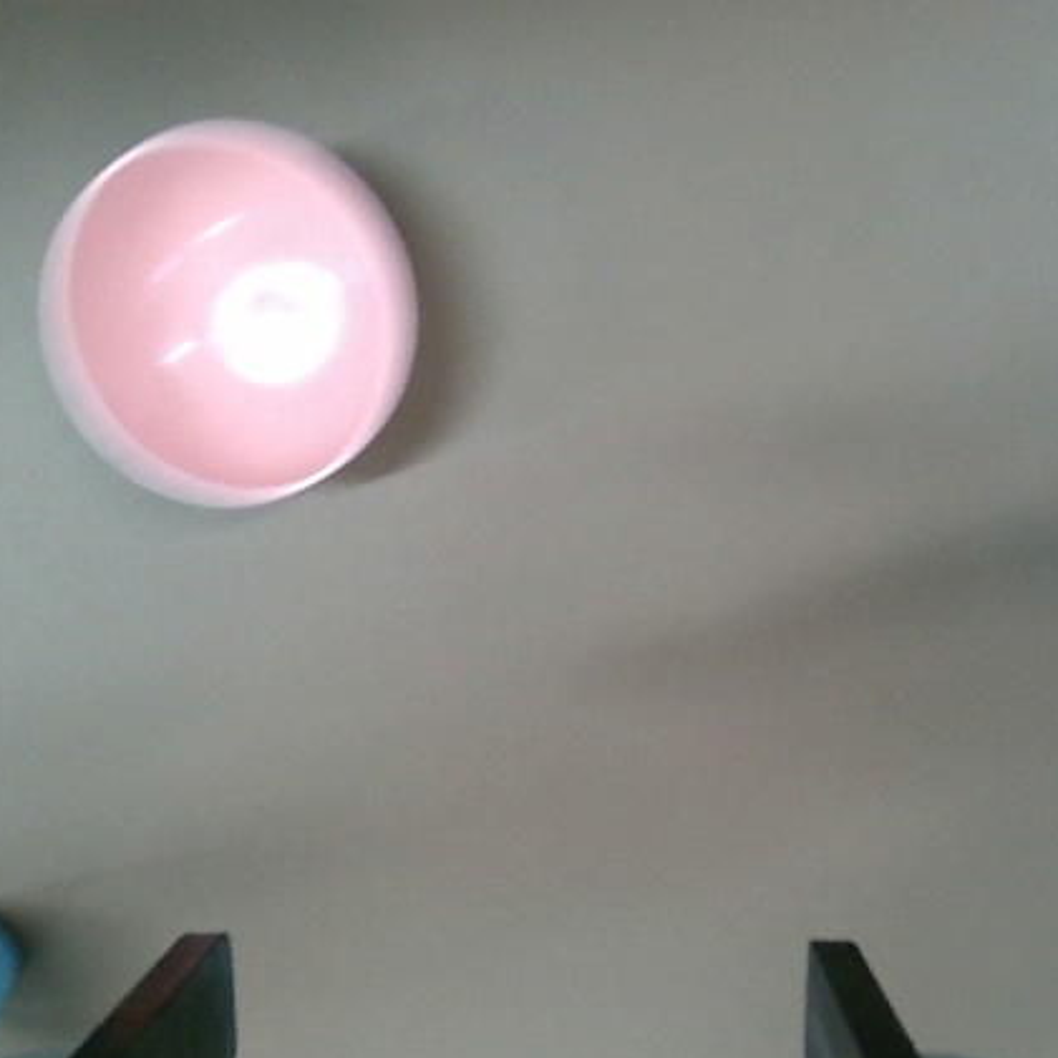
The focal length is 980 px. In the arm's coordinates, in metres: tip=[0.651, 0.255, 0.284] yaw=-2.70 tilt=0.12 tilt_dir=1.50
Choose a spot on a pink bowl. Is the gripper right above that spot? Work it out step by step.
Pink bowl: pixel (225, 301)
Where the gripper would land: (598, 603)
Gap right in the image ~ -0.153 m
Gap up in the image ~ 0.133 m
Image right, in the arm's axes = (cos(yaw), sin(yaw)) = (cos(-2.70), sin(-2.70)) = (-0.904, -0.427)
Image up, in the arm's axes = (-sin(yaw), cos(yaw)) = (0.427, -0.904)
Move = gap right * image right + gap up * image up = -0.153 * (-0.904, -0.427) + 0.133 * (0.427, -0.904) = (0.195, -0.055) m
Target = tip + move = (0.651, 0.255) + (0.195, -0.055) = (0.846, 0.200) m
Distance to move = sqrt(0.195**2 + (-0.055)**2) = 0.203 m
Lined up (within 0.02 m)? 0.203 >= 0.02, so no
